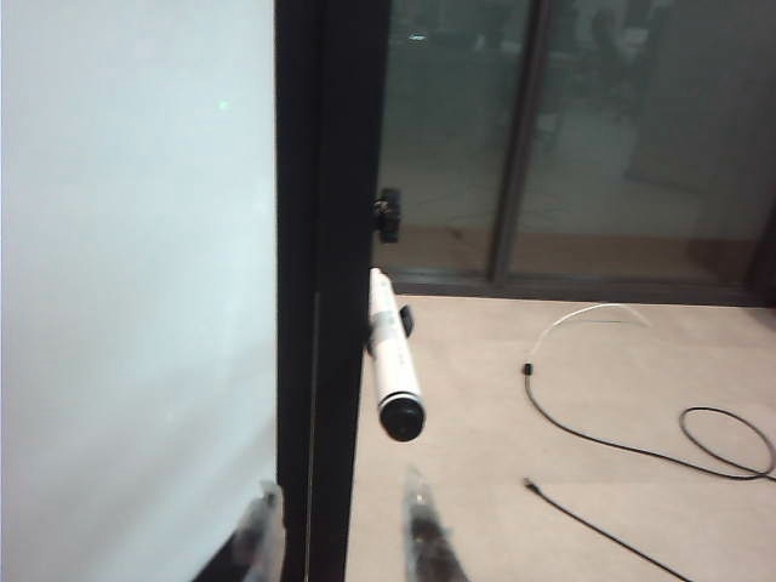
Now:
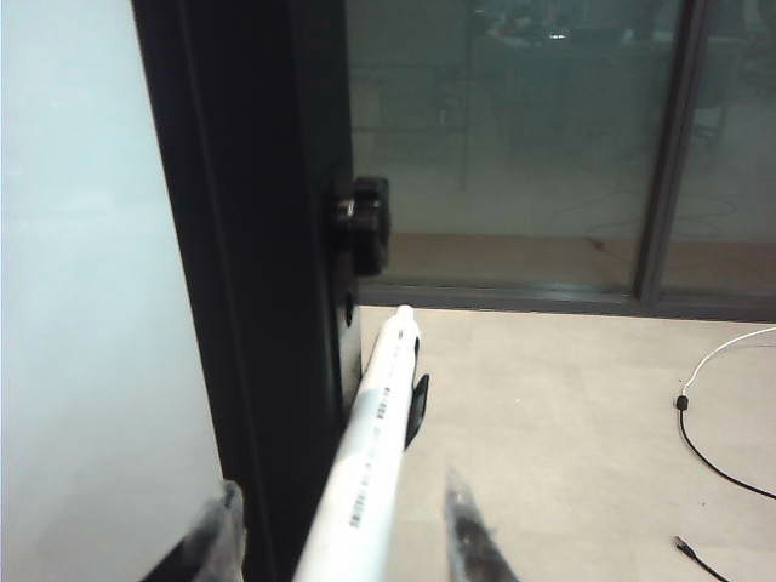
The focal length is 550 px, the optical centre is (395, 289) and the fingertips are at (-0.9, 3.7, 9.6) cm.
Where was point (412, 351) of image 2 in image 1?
[391, 293]
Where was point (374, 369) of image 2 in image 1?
[377, 301]
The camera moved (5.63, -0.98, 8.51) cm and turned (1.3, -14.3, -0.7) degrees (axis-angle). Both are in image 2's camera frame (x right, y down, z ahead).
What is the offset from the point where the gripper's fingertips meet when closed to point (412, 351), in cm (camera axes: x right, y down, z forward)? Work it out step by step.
In image 1: (391, 293)
Lens distortion: small
Corrected for the turn = (391, 293) rotated by (-1.3, 14.3, 0.7) degrees = (531, 307)
Parallax in x = 531 - 412 = 119 px
Pixels from centre = 531 - 395 = 136 px
Depth = (focal length * move right - pixels from centre * move ahead) / parallax = (550 * 5.63 - 136 * 8.51) / 119 = (3096.5 - 1157.36) / 119 = 1939.14 / 119 = 16.3 cm
Right of the camera = (x - centre x) * depth / focal length = (412 - 395) * 16.3 / 550 = 0.5 cm
Down from the camera = (y - centre y) * depth / focal length = (351 - 289) * 16.3 / 550 = 1.8 cm
From the fingertips = (right, down, depth) - fingertips = (0.5, 1.8, 16.3) - (-0.9, 3.7, 9.6) = (1.4, -1.9, 6.7) cm
Between the fingers? no
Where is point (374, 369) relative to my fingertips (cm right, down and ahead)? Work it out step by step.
In image 1: (377, 301)
Lens distortion: small
Corrected for the turn = (377, 301) rotated by (-1.3, 14.3, 0.7) degrees = (516, 315)
Parallax in x = 516 - 374 = 142 px
Pixels from centre = 516 - 395 = 121 px
Depth = (focal length * move right - pixels from centre * move ahead) / parallax = (550 * 5.63 - 121 * 8.51) / 142 = (3096.5 - 1029.71) / 142 = 2066.79 / 142 = 14.6 cm
Right of the camera = (x - centre x) * depth / focal length = (374 - 395) * 14.6 / 550 = -0.6 cm
Down from the camera = (y - centre y) * depth / focal length = (369 - 289) * 14.6 / 550 = 2.1 cm
From the fingertips = (right, down, depth) - fingertips = (-0.6, 2.1, 14.6) - (-0.9, 3.7, 9.6) = (0.3, -1.6, 5.0) cm
Between the fingers? no
